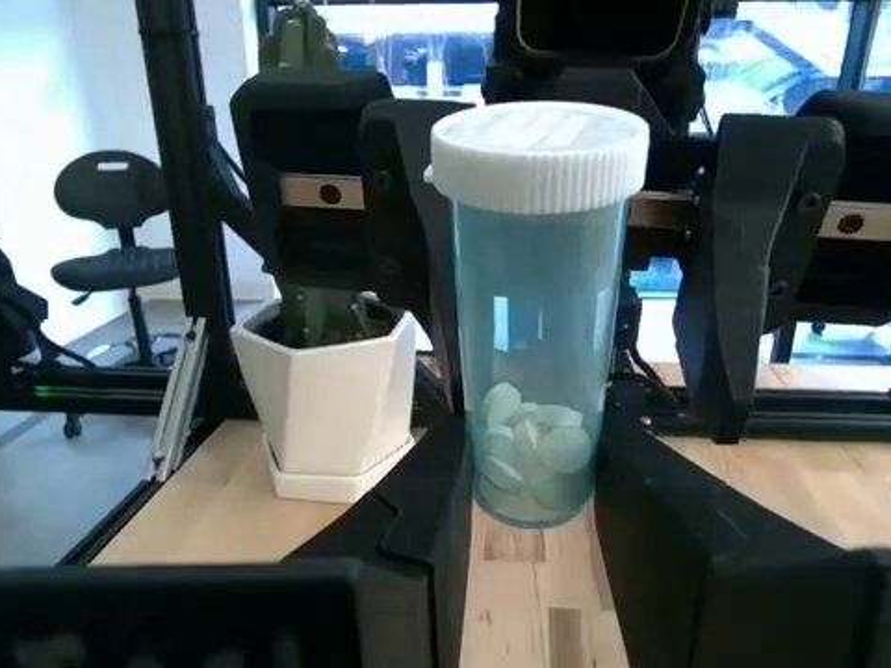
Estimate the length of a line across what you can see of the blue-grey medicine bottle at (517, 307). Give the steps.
Actual size ≈ 6.6 cm
Edges: (490, 513), (545, 101)
Size in pixels = √((545 - 490)² + (513 - 101)²) = 416 px
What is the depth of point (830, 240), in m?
0.170
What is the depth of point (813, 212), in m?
0.151
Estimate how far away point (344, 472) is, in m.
0.474
